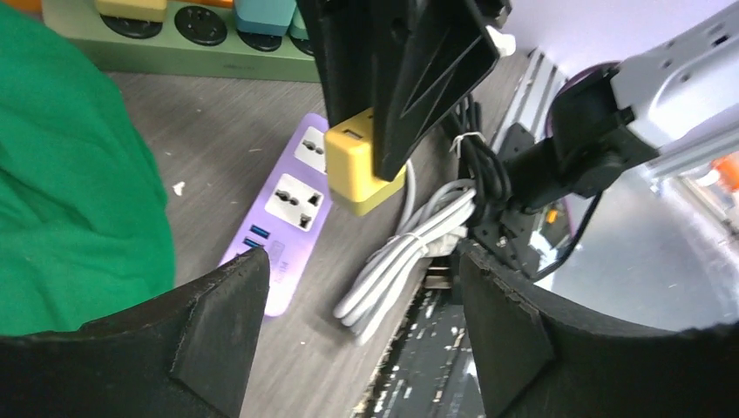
required lateral move for the green power strip near [165, 54]: left
sideways move to the purple power strip near [286, 217]: left 2.1 inches
the yellow plug near [360, 191] forward distance from tips along the tool axis: 1.9 inches
end effector to the green power strip near [165, 54] axial: 6.9 inches
